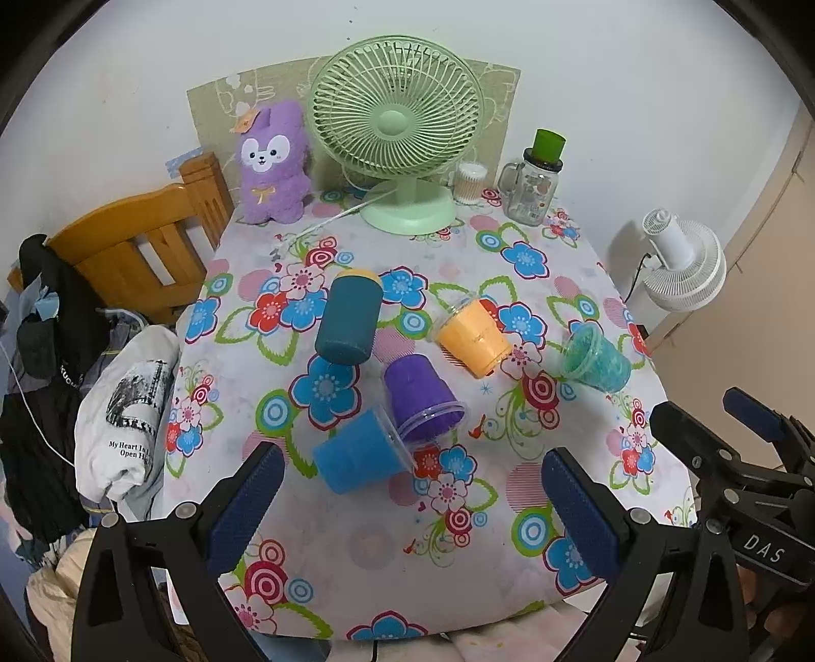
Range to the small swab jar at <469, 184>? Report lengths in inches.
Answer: 20.3 inches.
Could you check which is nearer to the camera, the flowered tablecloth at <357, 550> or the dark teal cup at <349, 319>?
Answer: The flowered tablecloth.
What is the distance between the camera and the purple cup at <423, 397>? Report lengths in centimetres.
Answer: 28.4 centimetres.
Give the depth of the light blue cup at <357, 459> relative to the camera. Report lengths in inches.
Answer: 10.2 inches.
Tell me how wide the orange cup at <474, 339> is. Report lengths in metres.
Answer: 0.072 metres.
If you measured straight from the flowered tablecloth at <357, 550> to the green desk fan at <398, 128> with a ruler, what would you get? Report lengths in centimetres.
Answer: 46.2 centimetres.
